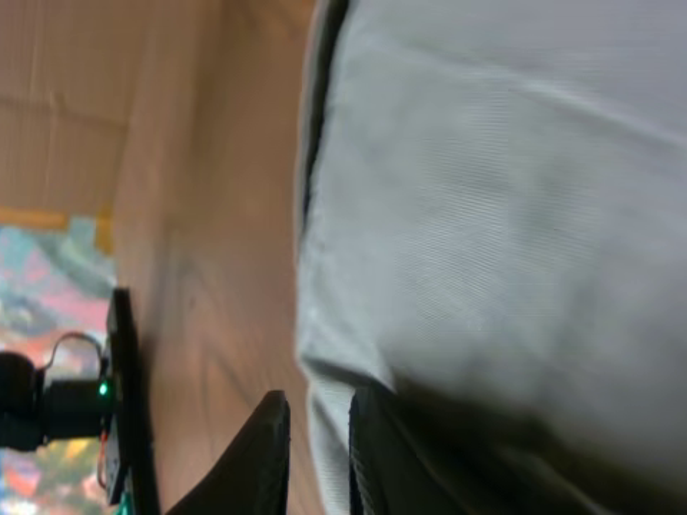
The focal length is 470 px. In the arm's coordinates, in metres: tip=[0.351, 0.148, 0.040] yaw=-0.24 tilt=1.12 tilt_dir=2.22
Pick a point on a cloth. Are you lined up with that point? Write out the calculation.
Cloth: at (543, 156)
Where the gripper would land, going straight down: (494, 406)
Error right in the picture ≈ 0.019 m
Error up in the picture ≈ 0.064 m
Picture right, in the arm's axes = (cos(yaw), sin(yaw)) = (cos(-0.24), sin(-0.24)) = (0.971, -0.238)
Picture up, in the arm's axes = (-sin(yaw), cos(yaw)) = (0.238, 0.971)
Move = error right × picture right + error up × picture up = 0.019 × (0.971, -0.238) + 0.064 × (0.238, 0.971) = (0.034, 0.058) m
New position = tip + move = (0.351, 0.148) + (0.034, 0.058) = (0.385, 0.206) m
Length of the move = √(0.034² + 0.058²) = 0.067 m
Lined up (within 0.02 m)? 0.067 ≥ 0.02, so no
